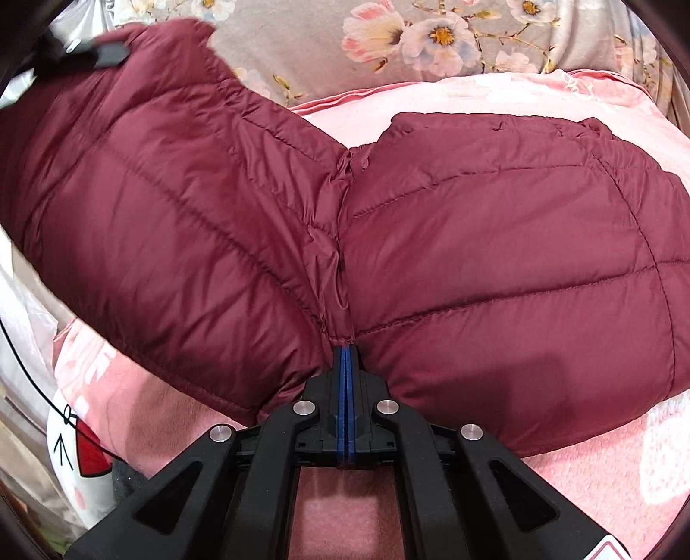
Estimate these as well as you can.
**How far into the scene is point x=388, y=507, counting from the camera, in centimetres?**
7.7 centimetres

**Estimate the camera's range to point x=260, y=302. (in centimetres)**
10.0 centimetres

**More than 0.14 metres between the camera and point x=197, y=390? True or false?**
false

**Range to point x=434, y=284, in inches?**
3.7 inches

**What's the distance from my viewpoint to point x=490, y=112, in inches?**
12.7 inches

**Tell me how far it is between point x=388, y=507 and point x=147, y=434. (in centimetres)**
17.7 centimetres

